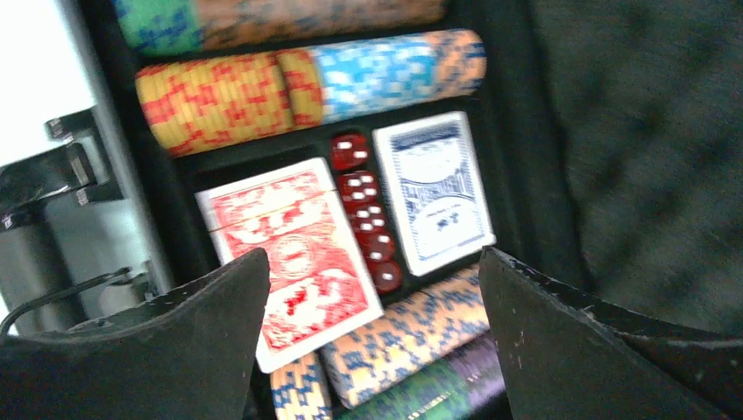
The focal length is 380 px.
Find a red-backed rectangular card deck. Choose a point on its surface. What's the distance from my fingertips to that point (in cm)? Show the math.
Where the fingertips would meet: pixel (373, 254), depth ≈ 14.9 cm
Red-backed rectangular card deck: pixel (274, 212), depth ≈ 19.0 cm
Forward = object depth − fingertip depth = 19.0 − 14.9 = 4.1 cm
Right of the fingertips ≈ -5.0 cm
Down from the fingertips ≈ -1.7 cm
Distance = √(forward² + right² + down²) = √(4.1² + (-5.0)² + (-1.7)²) = 6.7 cm
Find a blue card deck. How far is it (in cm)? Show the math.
Position in the image: (427, 159)
Edges: (417, 120), (451, 262)
Span in pixels = √((451 − 417)² + (262 − 120)²) = 146 px
True span ≈ 9.2 cm
Distance = focal length × true span ÷ span in pixels = 380 × 9.2 ÷ 146 = 23.9 cm
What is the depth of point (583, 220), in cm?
24.3
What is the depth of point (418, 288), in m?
0.231
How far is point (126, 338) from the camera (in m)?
0.064
